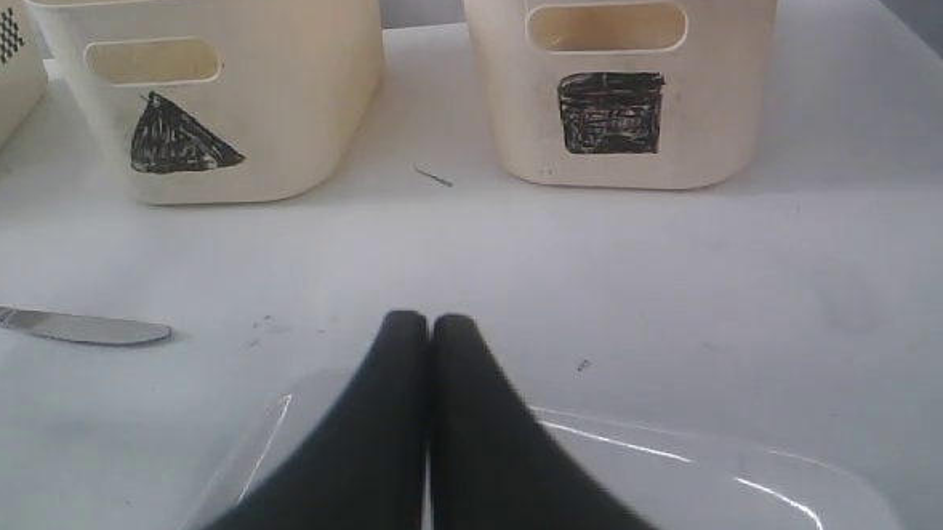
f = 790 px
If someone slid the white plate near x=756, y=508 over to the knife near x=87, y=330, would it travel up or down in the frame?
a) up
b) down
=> a) up
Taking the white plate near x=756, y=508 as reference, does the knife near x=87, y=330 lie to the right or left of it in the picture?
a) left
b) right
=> a) left
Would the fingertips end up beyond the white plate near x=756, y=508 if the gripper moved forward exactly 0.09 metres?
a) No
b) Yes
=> a) No
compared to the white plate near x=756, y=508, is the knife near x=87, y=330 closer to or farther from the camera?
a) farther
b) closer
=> a) farther
